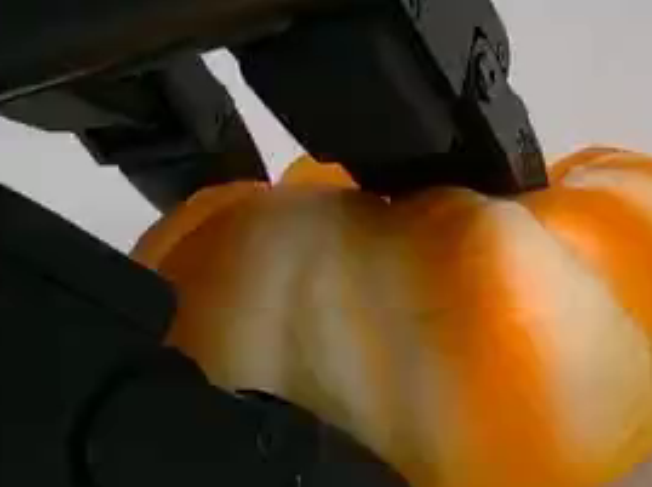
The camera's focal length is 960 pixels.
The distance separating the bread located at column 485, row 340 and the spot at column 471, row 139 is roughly 3 centimeters.
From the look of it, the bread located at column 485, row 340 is 13 centimeters from the camera.
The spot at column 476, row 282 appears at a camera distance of 13 centimeters.
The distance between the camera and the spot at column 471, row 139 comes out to 14 centimeters.
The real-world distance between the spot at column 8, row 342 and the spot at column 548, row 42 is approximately 21 centimeters.
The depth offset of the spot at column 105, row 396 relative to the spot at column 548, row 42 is -17 centimeters.
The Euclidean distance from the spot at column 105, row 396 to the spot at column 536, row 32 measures 20 centimeters.
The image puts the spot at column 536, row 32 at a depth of 27 centimeters.
